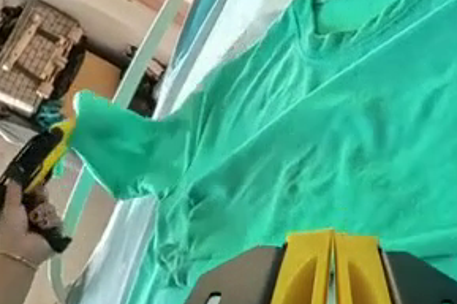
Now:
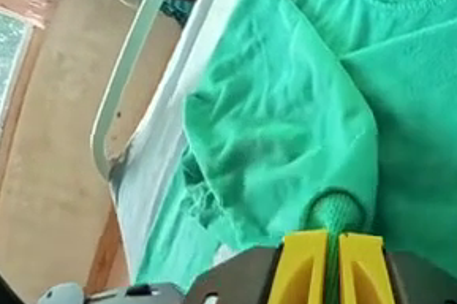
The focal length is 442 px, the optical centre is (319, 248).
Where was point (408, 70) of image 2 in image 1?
[358, 83]
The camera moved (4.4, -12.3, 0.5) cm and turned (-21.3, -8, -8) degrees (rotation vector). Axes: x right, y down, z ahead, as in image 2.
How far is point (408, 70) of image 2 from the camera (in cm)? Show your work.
Match in image 1: (358, 83)
Lens distortion: too large to triangulate
Depth ≈ 25.2 cm
